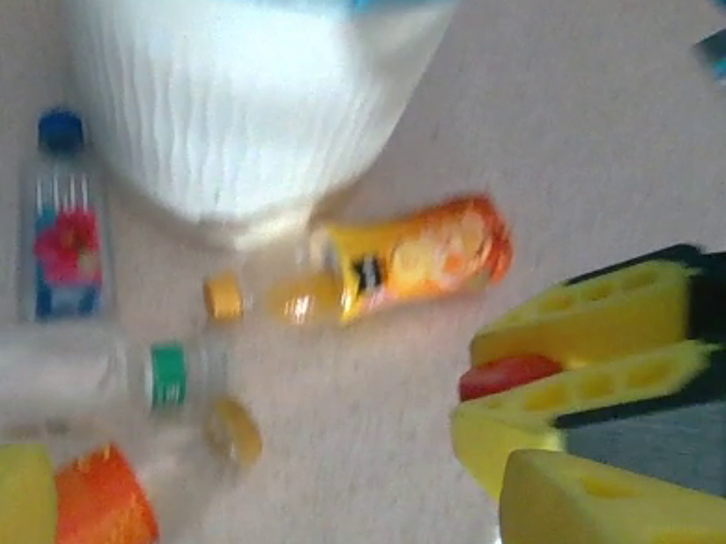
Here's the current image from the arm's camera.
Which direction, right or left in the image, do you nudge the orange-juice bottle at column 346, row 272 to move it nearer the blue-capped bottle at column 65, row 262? Left.
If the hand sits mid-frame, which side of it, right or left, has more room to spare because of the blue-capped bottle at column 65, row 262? Right.
